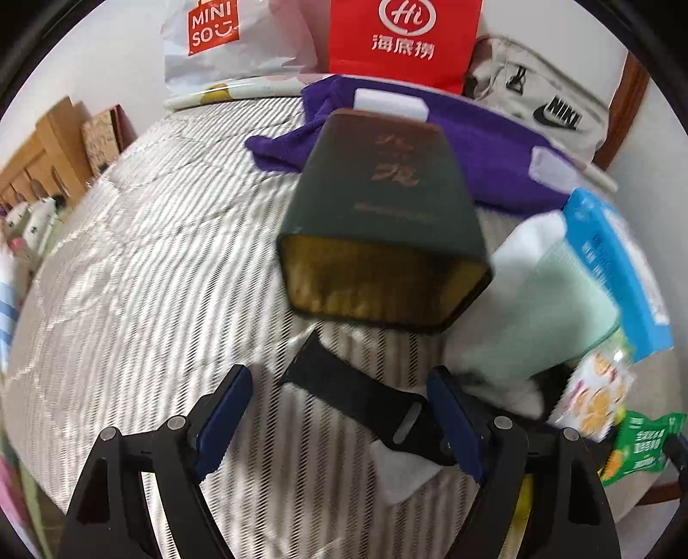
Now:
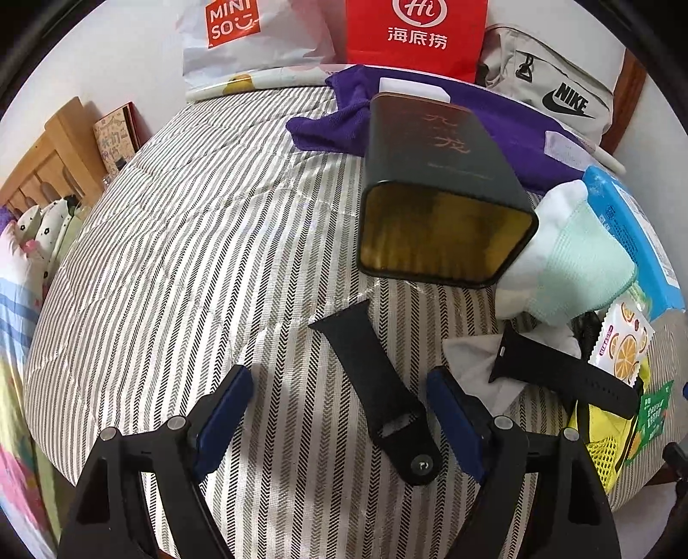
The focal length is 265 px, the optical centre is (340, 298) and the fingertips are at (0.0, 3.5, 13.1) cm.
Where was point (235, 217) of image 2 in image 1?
[184, 246]
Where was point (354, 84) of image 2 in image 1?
[324, 97]
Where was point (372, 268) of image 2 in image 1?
[308, 311]
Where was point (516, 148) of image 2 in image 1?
[494, 170]
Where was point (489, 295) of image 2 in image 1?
[439, 345]
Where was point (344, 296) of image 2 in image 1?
[275, 340]
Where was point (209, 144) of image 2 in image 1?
[176, 160]
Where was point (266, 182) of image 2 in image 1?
[218, 208]
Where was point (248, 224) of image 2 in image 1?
[194, 254]
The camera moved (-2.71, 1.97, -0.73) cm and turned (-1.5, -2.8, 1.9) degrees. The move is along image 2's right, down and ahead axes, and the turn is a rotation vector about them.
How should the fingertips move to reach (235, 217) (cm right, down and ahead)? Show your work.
In image 1: (184, 246)
Lens distortion: too large to triangulate
Depth by eye: about 16.7 cm
Right of the camera: about -7.2 cm
Down from the camera: about -5.6 cm
Offset = (right, down, depth) - fingertips = (-7.2, -5.6, 16.7) - (0.0, 3.5, 13.1) = (-7.2, -9.1, 3.6) cm
Between the fingers? no
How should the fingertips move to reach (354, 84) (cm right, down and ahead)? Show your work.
In image 1: (324, 97)
Lens distortion: too large to triangulate
Depth by eye: about 20.7 cm
Right of the camera: about 1.4 cm
Down from the camera: about -22.2 cm
Offset = (right, down, depth) - fingertips = (1.4, -22.2, 20.7) - (0.0, 3.5, 13.1) = (1.4, -25.7, 7.6) cm
Between the fingers? no
